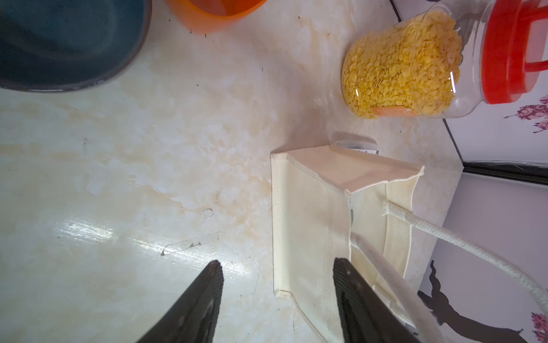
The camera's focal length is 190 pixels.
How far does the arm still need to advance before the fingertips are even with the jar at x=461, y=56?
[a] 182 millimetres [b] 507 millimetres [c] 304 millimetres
[a]
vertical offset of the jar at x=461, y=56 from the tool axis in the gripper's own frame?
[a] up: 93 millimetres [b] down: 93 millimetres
[a]
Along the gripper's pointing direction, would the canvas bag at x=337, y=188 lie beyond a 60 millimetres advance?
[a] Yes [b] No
[a]
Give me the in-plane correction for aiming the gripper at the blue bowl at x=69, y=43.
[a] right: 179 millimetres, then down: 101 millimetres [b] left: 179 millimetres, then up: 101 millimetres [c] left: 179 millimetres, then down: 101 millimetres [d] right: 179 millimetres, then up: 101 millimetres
[b]
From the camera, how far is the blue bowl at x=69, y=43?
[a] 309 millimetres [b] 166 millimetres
[b]
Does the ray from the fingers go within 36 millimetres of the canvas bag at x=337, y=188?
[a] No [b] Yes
[a]
